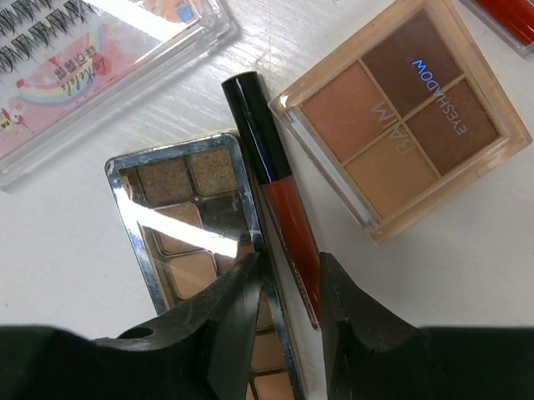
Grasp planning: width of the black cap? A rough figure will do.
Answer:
13 mm
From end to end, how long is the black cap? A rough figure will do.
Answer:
39 mm
